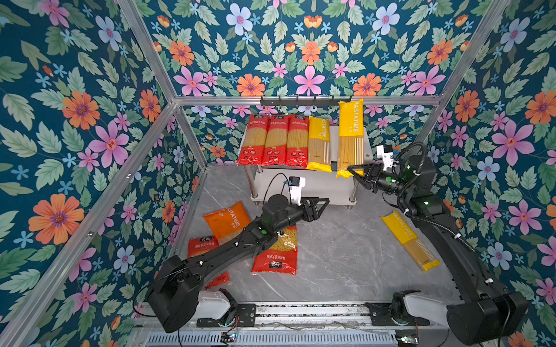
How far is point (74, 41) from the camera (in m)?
0.549
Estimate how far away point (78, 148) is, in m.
0.562
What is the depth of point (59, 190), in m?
0.516
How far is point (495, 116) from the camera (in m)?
0.714
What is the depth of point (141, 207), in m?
0.796
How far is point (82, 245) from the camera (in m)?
0.537
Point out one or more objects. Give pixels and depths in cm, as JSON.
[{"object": "aluminium base rail", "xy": [287, 314], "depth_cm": 76.8}]
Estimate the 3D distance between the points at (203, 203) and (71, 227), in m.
0.543
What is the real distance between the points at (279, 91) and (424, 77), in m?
0.614
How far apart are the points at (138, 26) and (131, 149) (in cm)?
42.1
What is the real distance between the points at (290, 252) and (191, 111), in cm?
79.6
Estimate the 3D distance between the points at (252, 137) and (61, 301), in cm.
68.3
